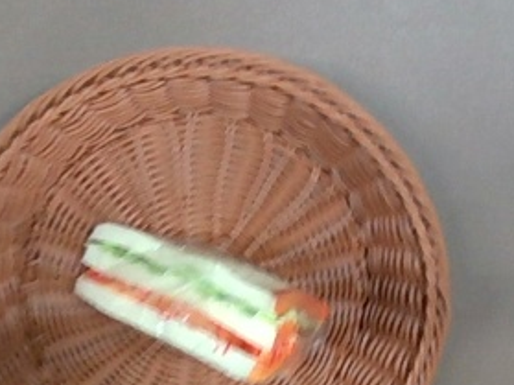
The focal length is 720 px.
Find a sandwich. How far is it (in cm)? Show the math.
Location: (198, 301)
Edge pixels: (173, 347), (219, 256)
Span in pixels = sqrt((219 - 173)**2 + (347 - 256)**2) = 102 px
True span ~ 5.3 cm
Depth = focal length * true span / span in pixels = 720 * 5.3 / 102 = 37.4 cm
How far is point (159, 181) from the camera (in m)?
0.438
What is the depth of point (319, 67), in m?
0.439
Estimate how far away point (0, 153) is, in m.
0.393
